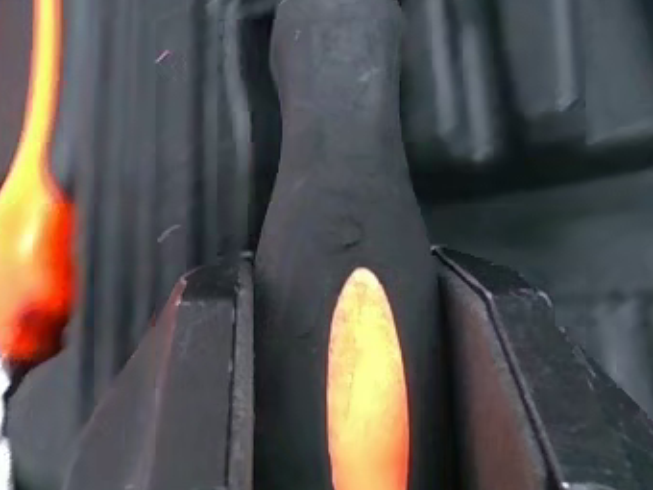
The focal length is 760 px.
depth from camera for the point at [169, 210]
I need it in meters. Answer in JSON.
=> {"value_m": 0.110}
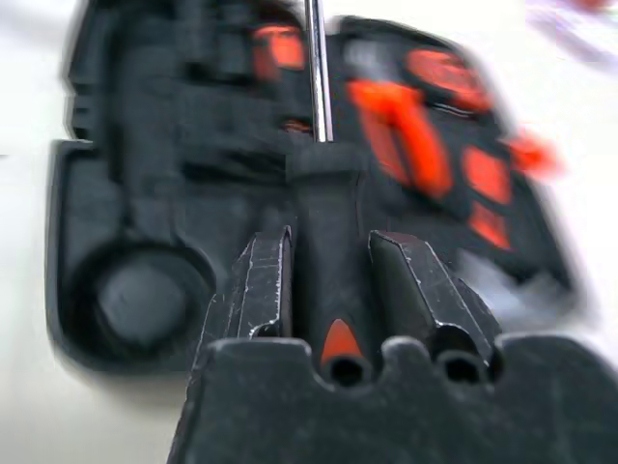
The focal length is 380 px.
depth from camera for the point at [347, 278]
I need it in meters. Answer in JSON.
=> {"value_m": 0.086}
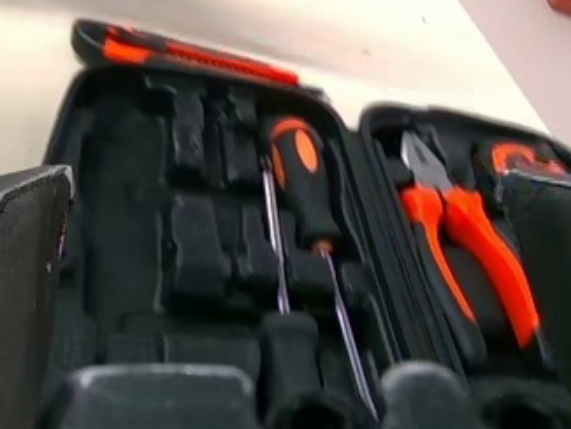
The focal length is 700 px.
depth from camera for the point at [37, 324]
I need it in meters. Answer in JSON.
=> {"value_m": 0.082}
